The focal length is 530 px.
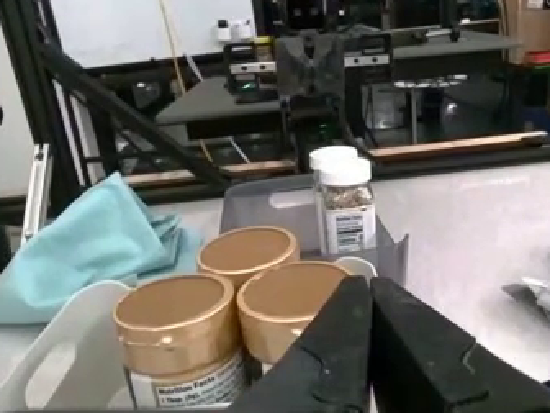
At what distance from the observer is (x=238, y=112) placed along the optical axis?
1.095 m

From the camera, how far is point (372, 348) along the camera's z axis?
0.278 feet

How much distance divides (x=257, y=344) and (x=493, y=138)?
2.336ft

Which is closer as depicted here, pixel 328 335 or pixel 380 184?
pixel 328 335

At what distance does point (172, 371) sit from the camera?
247 mm

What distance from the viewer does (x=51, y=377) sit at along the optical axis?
322 millimetres

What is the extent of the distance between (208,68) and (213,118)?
201.4 centimetres

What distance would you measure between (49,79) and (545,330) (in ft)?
2.179

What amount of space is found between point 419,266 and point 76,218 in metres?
0.346

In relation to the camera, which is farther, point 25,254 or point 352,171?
point 25,254

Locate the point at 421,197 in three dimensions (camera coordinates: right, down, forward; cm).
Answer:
(18.9, -1.1, 66.9)

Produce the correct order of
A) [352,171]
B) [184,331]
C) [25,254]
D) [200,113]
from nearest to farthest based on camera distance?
1. [184,331]
2. [352,171]
3. [25,254]
4. [200,113]

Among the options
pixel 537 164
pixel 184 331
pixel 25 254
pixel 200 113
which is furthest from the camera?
pixel 200 113

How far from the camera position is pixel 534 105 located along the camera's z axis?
2453 millimetres

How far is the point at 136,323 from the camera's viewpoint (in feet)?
0.823

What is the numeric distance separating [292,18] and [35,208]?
0.415 meters

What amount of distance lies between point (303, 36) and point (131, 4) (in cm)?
269.3

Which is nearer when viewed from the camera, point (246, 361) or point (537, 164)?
point (246, 361)

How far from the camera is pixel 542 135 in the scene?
2.605 feet

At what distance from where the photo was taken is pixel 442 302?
43.3 cm

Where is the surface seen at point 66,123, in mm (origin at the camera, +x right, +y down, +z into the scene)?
(-288, -115, 767)

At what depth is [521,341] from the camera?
0.369m

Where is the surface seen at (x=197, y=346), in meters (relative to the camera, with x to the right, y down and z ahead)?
(-0.035, 0.064, 0.246)
